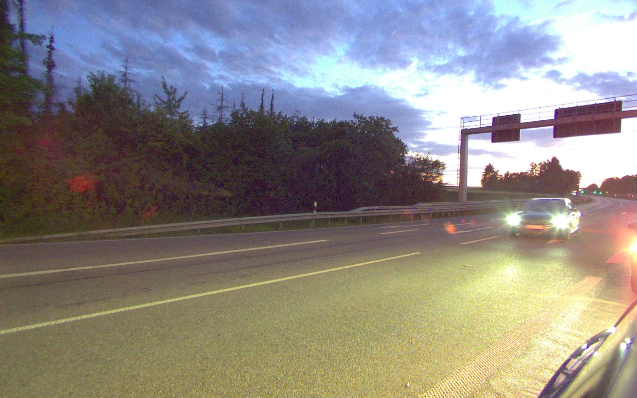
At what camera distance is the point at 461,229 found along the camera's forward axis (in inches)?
591

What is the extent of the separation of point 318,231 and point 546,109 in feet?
75.7

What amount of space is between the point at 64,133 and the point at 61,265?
12001 mm

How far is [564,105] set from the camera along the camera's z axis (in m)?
25.6

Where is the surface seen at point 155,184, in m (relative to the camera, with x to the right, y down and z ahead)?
(-7.93, -0.49, 16.49)

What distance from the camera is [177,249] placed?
9395mm

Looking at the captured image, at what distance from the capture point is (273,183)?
2022cm

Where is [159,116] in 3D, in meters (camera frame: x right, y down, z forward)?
(-8.72, -4.26, 18.58)

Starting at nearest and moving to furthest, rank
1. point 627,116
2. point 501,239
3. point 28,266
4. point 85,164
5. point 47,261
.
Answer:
point 28,266, point 47,261, point 501,239, point 85,164, point 627,116

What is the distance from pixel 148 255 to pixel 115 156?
36.4ft

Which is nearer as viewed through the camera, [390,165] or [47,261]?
[47,261]

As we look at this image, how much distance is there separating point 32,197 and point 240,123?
32.5 feet

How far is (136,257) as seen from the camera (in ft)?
26.8

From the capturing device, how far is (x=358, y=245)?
398 inches

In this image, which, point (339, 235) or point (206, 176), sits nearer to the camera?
point (339, 235)

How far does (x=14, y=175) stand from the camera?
13653 mm

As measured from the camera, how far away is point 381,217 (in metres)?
24.3

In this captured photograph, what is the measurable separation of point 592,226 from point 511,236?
7800 mm

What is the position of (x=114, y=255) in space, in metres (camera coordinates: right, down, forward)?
(-5.10, 1.48, 8.43)

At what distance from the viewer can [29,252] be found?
868cm

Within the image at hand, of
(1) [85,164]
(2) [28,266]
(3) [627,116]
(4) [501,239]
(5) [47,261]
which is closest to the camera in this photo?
(2) [28,266]

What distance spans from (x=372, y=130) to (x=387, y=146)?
6.15 feet

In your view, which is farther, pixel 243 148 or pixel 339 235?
pixel 243 148
